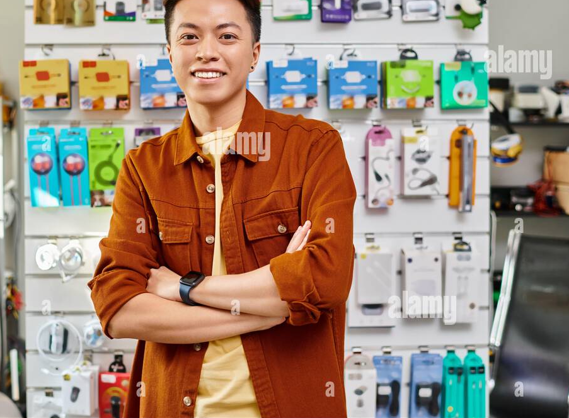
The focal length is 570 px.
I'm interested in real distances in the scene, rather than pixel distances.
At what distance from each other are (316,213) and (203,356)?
1.15 ft

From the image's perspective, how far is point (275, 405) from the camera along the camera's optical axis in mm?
1064

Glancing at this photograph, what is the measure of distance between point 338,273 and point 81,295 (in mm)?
1967

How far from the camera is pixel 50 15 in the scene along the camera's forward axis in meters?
2.56

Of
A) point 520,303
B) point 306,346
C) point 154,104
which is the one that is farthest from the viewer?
point 520,303

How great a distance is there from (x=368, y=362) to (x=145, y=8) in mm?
2001

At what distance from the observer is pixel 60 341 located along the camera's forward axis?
268cm

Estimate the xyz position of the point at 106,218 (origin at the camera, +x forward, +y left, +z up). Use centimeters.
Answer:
(272, 87, -5)

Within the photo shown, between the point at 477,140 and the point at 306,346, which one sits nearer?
the point at 306,346

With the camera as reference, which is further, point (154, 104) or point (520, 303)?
point (520, 303)

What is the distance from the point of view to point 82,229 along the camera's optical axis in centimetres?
270

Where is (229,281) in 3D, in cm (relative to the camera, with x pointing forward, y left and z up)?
(110, 11, -14)

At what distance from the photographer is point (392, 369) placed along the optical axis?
2.83 meters

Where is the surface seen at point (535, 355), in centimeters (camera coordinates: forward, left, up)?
(303, -126, -73)

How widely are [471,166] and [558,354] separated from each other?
1.06m

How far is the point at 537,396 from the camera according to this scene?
3.01m

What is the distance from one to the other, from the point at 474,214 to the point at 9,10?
2987 mm

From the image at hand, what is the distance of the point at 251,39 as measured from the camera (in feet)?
3.83

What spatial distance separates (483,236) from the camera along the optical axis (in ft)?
9.52

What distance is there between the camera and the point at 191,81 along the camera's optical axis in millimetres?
1083

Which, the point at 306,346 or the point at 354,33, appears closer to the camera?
the point at 306,346

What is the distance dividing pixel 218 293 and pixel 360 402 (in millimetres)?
1856

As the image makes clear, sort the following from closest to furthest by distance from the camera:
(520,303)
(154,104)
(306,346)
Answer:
(306,346), (154,104), (520,303)
